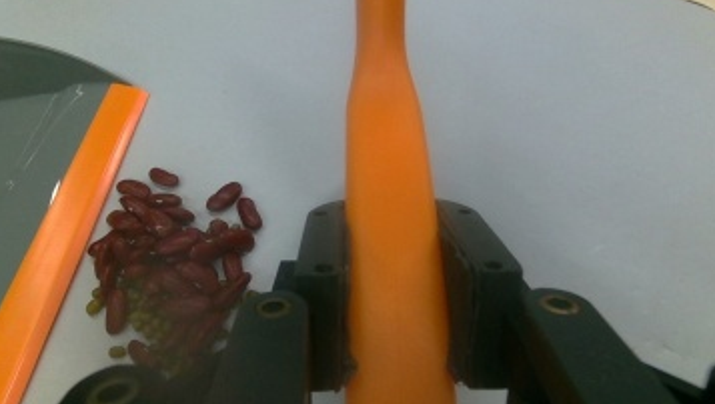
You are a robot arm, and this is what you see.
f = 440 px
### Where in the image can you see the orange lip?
column 47, row 273

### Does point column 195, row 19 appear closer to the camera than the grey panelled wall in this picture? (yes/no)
grey panelled wall not found

